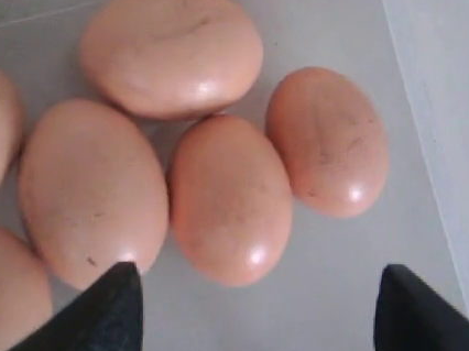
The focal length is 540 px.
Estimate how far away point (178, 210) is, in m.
0.181
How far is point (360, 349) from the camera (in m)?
0.250
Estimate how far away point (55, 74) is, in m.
0.189
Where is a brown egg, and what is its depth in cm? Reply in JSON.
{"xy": [172, 52], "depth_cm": 16.7}
